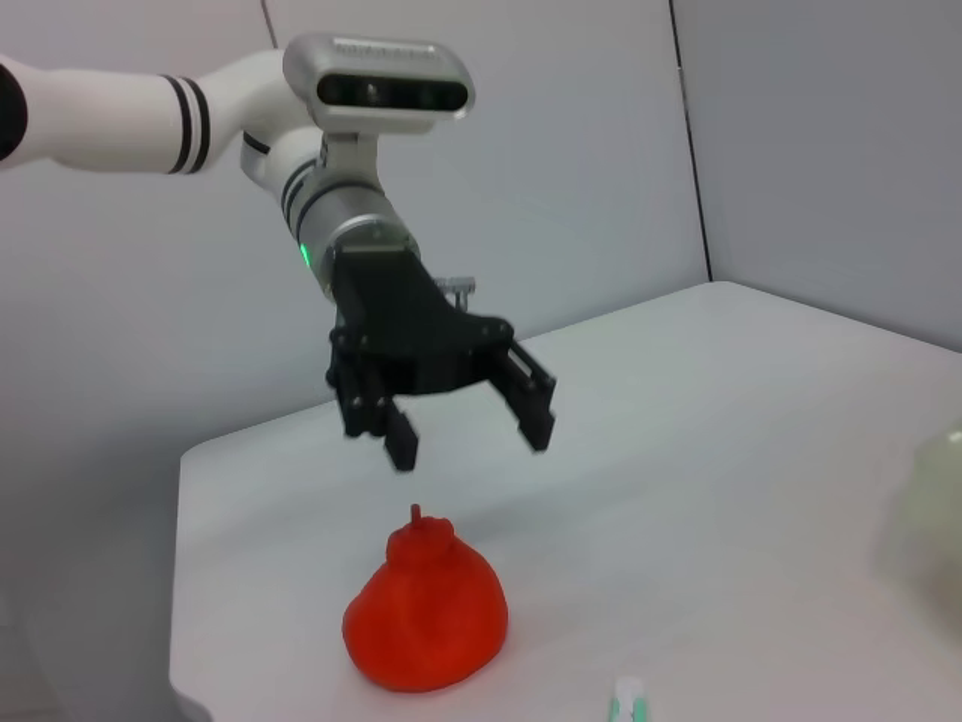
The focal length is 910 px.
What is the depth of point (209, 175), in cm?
81.6
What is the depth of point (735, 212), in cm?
93.5
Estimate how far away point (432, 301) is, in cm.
44.5
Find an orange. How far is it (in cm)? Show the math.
Position in the image: (424, 617)
Opposite edges: (388, 689), (472, 548)
Span in the image = sqrt((472 - 388)^2 + (689 - 548)^2) = 164 px
Physical span: about 7.9 cm
Distance = focal length * physical span / span in the image = 910 * 7.9 / 164 = 43.8 cm
